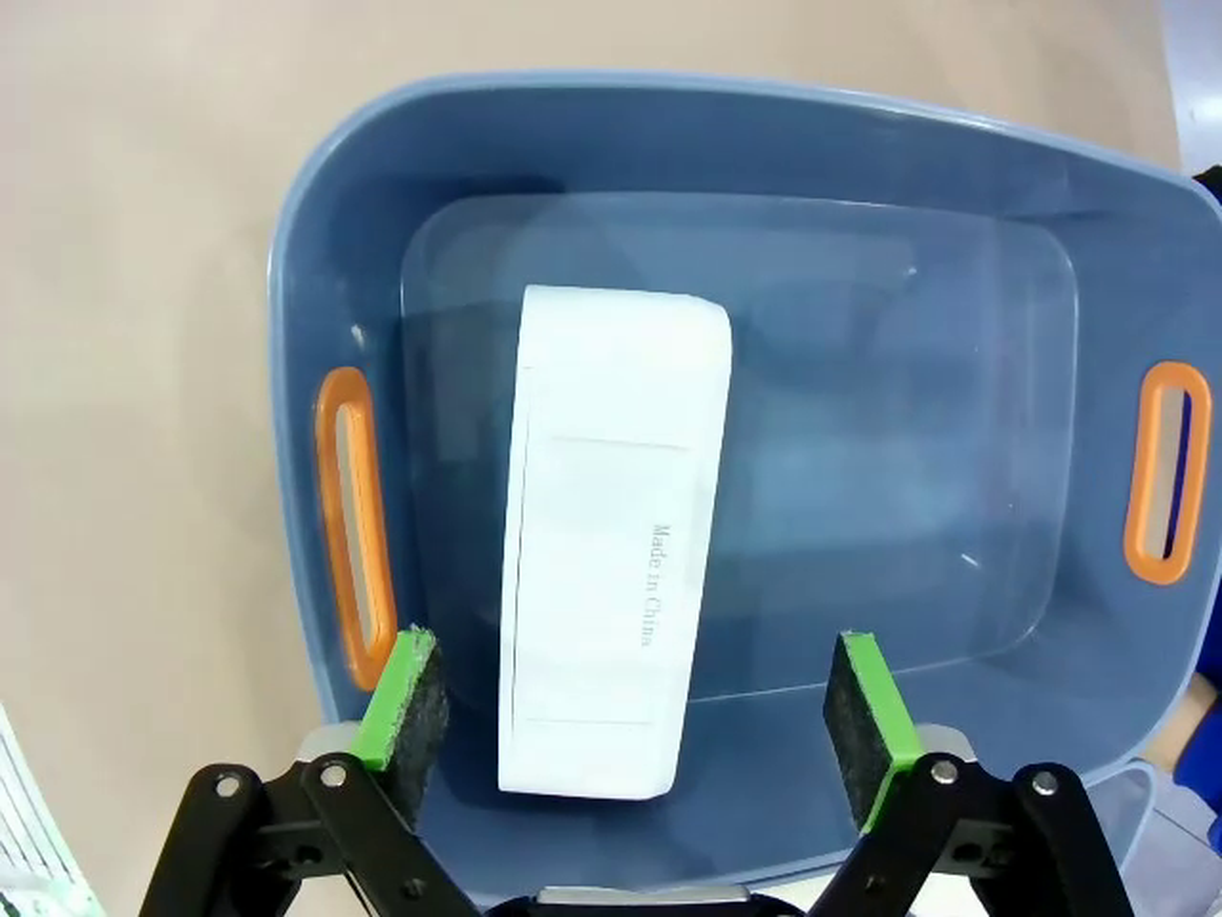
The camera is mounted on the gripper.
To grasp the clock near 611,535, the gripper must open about 4.7 centimeters.
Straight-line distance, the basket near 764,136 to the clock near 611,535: 10.4 centimeters.
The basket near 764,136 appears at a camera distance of 15.5 centimeters.
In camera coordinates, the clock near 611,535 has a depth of 15.4 centimeters.
